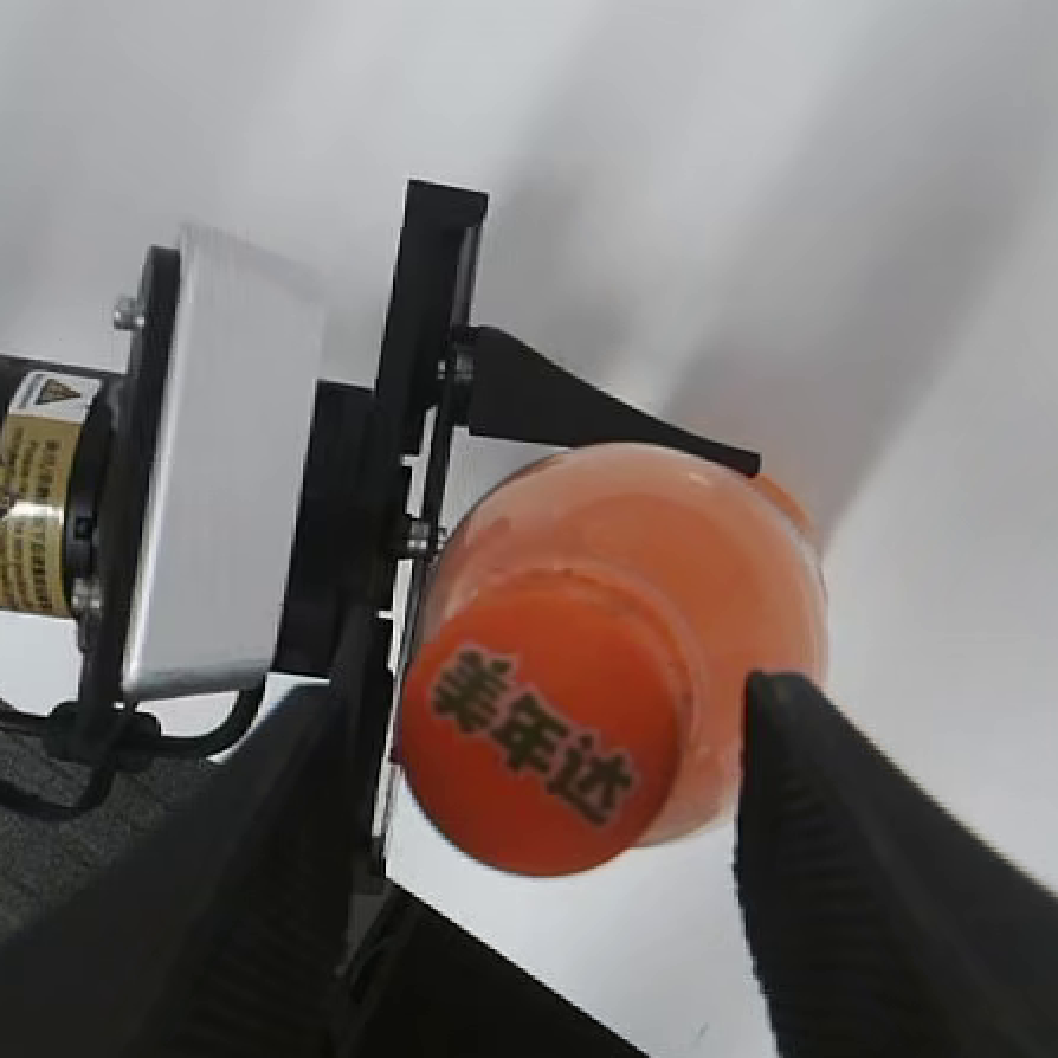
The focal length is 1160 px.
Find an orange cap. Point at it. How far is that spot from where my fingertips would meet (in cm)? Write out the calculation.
Where the fingertips would meet: at (548, 767), depth ≈ 12.1 cm
Orange cap: at (545, 704), depth ≈ 11.3 cm
Forward = object depth − fingertip depth = 11.3 − 12.1 = -0.8 cm
Right of the fingertips ≈ 0.0 cm
Down from the fingertips ≈ -0.8 cm
Distance = √(forward² + right² + down²) = √((-0.8)² + 0.0² + (-0.8)²) = 1.1 cm
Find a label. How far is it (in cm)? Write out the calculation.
Location: (36, 443)
Edge pixels: (20, 609), (50, 372)
Apparent span = √((50 − 20)² + (609 − 372)²) = 239 px
Physical span ≈ 5.0 cm
Depth = focal length × physical span / apparent span = 1160 × 5.0 / 239 = 24.3 cm
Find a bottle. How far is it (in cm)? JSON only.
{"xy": [609, 597], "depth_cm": 11.7}
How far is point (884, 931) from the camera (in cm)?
7.6
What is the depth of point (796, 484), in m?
0.34
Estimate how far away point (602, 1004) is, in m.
0.36
